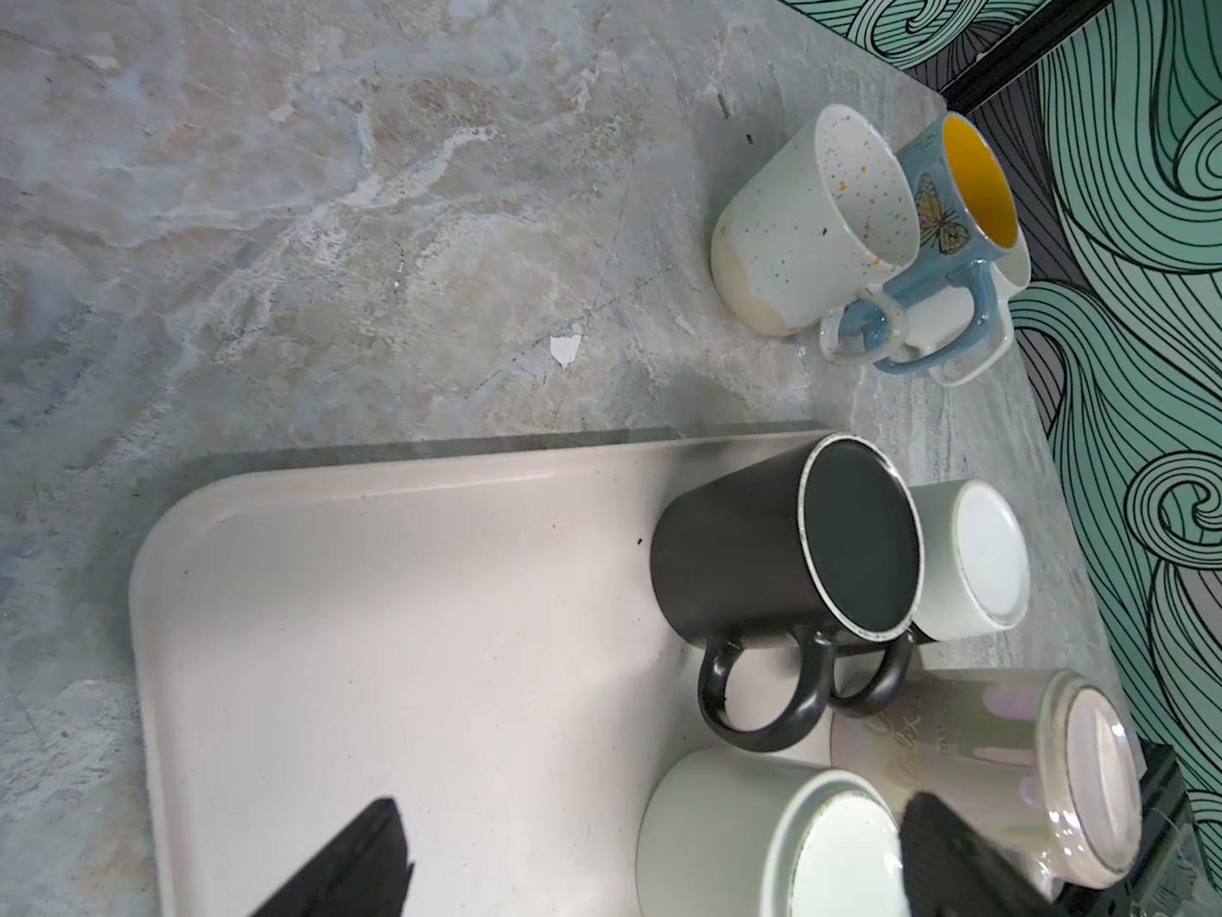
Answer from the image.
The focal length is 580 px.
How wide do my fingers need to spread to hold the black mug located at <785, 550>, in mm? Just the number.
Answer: 113
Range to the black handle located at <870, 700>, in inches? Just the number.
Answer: 10.9
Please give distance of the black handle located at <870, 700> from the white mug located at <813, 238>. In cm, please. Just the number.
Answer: 21.9
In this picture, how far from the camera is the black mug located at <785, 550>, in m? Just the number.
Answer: 0.214
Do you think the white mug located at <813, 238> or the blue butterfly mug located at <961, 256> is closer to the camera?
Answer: white mug
